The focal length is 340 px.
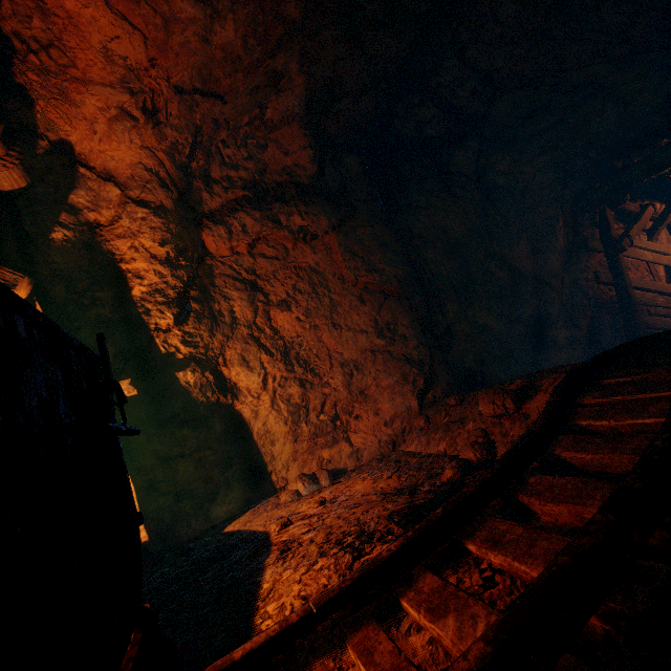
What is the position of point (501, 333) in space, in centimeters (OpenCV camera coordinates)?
(284, -3, 573)

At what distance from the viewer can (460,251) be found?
5.68m

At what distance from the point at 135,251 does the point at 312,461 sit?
10.4 ft

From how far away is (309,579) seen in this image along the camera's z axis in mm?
1743

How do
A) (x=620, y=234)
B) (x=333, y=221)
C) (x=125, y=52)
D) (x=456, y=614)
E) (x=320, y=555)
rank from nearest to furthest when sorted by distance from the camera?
(x=456, y=614), (x=320, y=555), (x=125, y=52), (x=333, y=221), (x=620, y=234)

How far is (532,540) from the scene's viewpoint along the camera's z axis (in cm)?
142

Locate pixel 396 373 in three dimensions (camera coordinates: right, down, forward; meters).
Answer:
(0.79, 0.49, 4.33)

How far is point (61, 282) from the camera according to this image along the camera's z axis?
3291 millimetres

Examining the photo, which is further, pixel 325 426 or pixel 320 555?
pixel 325 426

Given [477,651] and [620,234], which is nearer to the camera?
[477,651]

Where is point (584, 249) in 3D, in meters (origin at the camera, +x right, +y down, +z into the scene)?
(4.93, -1.71, 6.64)

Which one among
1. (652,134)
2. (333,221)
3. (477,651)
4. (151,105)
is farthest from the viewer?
(652,134)

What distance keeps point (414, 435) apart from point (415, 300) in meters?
1.93

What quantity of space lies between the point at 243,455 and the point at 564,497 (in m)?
3.39

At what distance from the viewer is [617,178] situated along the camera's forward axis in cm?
604

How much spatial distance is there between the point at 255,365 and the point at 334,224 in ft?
7.39

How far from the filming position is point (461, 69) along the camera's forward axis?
15.6 feet

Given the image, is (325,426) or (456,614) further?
(325,426)

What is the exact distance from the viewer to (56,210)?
3.33 m

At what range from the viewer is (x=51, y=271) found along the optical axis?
3260mm

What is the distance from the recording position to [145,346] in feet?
12.0

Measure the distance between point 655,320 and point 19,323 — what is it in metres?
9.04

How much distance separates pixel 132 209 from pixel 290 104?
2321 millimetres
